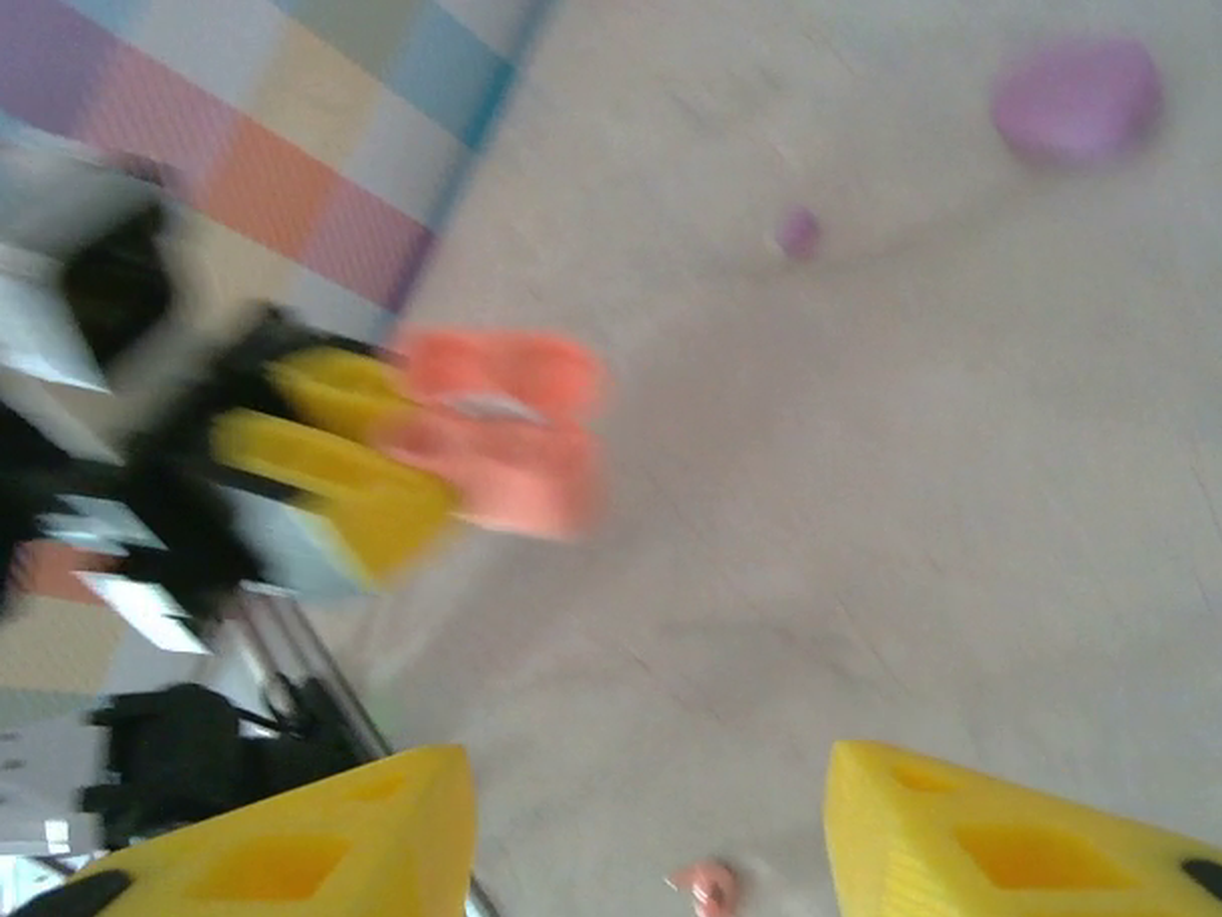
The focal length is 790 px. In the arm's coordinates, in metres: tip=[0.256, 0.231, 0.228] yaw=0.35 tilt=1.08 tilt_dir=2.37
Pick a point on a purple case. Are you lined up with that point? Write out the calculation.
Purple case: pixel (1076, 101)
Going straight down, the gripper lands at: (1092, 832)
Error right in the image ~ 0.062 m (as if seen from straight overhead; perspective puts the point's pixel left of the landing spot)
Error up in the image ~ 0.248 m
Image right, in the arm's axes = (cos(yaw), sin(yaw)) = (cos(0.35), sin(0.35)) = (0.939, 0.343)
Image up, in the arm's axes = (-sin(yaw), cos(yaw)) = (-0.343, 0.939)
Move = error right * image right + error up * image up = 0.062 * (0.939, 0.343) + 0.248 * (-0.343, 0.939) = (-0.027, 0.254) m
Goal = tip + move = (0.256, 0.231) + (-0.027, 0.254) = (0.229, 0.485) m
Length of the move = sqrt((-0.027)**2 + 0.254**2) = 0.255 m
Lined up (within 0.02 m)? 0.255 >= 0.02, so no
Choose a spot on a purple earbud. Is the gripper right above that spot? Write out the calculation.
Purple earbud: pixel (798, 232)
Going straight down, the gripper lands at: (1092, 832)
Error right in the image ~ -0.063 m
Error up in the image ~ 0.273 m
Image right, in the arm's axes = (cos(yaw), sin(yaw)) = (cos(0.35), sin(0.35)) = (0.939, 0.343)
Image up, in the arm's axes = (-sin(yaw), cos(yaw)) = (-0.343, 0.939)
Move = error right * image right + error up * image up = -0.063 * (0.939, 0.343) + 0.273 * (-0.343, 0.939) = (-0.153, 0.235) m
Goal = tip + move = (0.256, 0.231) + (-0.153, 0.235) = (0.103, 0.466) m
Length of the move = sqrt((-0.153)**2 + 0.235**2) = 0.280 m
Lined up (within 0.02 m)? 0.280 >= 0.02, so no
